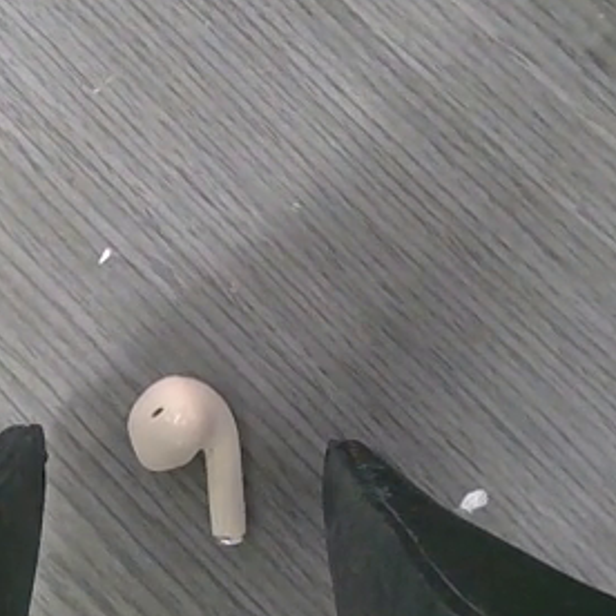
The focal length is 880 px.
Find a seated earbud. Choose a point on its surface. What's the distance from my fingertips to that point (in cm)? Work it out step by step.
Where the fingertips would meet: at (178, 464), depth ~ 14.9 cm
Seated earbud: at (179, 420), depth ~ 15.2 cm
Forward = object depth - fingertip depth = 15.2 - 14.9 = 0.3 cm
Right of the fingertips ~ 0.0 cm
Down from the fingertips ~ -0.7 cm
Straight-line distance = sqrt(forward**2 + right**2 + down**2) = sqrt(0.3**2 + 0.0**2 + (-0.7)**2) = 0.8 cm
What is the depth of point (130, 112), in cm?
16.3
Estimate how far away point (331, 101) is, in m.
0.157
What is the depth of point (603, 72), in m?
0.151
